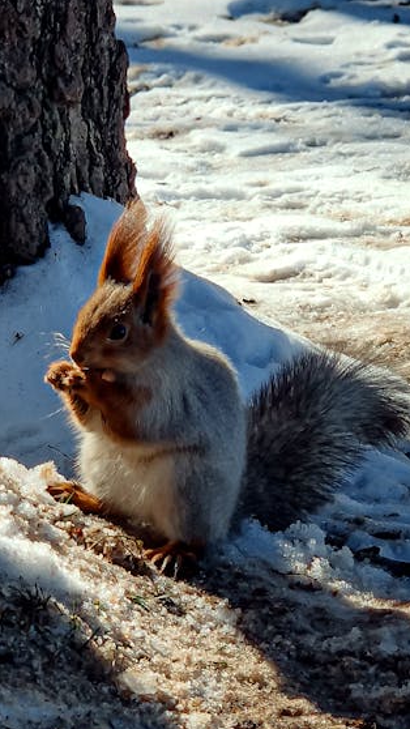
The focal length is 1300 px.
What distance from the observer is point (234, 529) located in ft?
13.2

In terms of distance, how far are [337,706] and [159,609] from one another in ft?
1.82

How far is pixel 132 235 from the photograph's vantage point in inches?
148

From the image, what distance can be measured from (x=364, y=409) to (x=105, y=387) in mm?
1004

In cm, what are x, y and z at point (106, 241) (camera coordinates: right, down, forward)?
(-34, -43, 452)

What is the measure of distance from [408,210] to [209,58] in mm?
2514

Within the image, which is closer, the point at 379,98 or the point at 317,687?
the point at 317,687

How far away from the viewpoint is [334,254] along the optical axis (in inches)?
242

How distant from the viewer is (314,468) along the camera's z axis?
4.18 meters

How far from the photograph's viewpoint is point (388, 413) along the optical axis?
4.42m

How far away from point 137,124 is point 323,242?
1.96 m

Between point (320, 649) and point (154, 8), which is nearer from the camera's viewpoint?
point (320, 649)

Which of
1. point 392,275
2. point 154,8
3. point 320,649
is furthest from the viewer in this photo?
point 154,8

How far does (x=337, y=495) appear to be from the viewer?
4269 mm

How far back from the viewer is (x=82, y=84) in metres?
4.45

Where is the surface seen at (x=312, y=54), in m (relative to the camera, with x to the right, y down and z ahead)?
(0.71, -2.04, 8.56)

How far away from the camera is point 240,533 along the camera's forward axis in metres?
4.01

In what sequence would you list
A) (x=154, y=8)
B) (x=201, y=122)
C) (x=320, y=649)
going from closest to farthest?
(x=320, y=649) → (x=201, y=122) → (x=154, y=8)

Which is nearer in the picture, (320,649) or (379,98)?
(320,649)

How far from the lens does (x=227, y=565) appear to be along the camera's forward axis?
3808mm

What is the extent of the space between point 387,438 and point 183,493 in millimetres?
938

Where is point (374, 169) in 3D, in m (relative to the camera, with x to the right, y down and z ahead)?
(0.92, -1.07, 7.14)

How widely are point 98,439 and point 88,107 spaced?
131 centimetres
